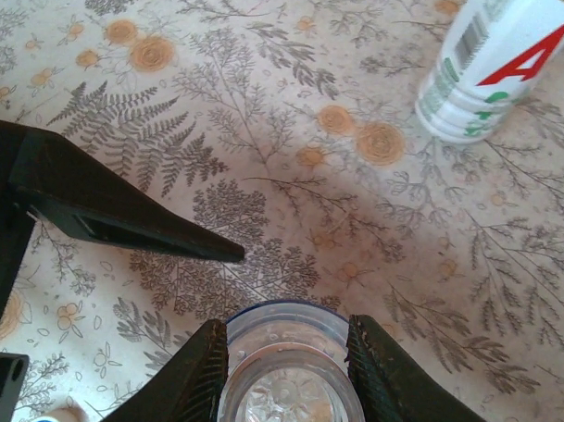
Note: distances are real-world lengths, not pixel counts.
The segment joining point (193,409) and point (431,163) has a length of 26.1cm.
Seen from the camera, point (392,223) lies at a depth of 26.2cm.
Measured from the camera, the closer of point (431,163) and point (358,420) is point (358,420).
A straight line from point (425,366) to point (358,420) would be 17.3cm long.
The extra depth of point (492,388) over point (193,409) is 15.9cm.
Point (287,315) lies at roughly 10.2cm from the camera.
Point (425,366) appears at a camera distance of 22.8cm.
